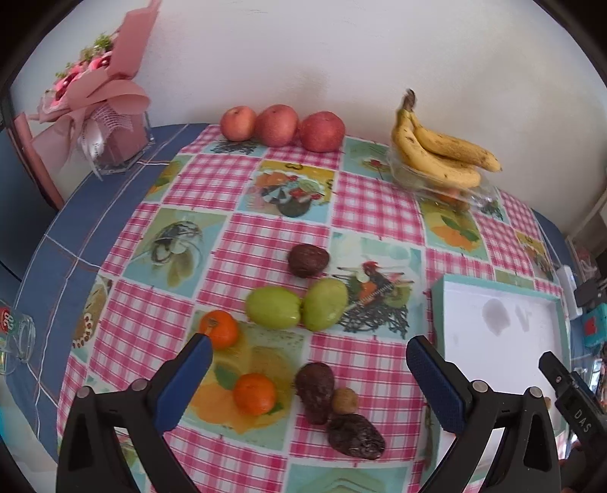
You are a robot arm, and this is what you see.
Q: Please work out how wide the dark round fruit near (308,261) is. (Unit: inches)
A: 1.6in.
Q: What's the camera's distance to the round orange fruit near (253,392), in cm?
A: 16.0cm.
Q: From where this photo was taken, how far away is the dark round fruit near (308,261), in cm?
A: 22.8cm.
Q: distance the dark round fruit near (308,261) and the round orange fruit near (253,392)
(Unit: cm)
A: 13.2cm.
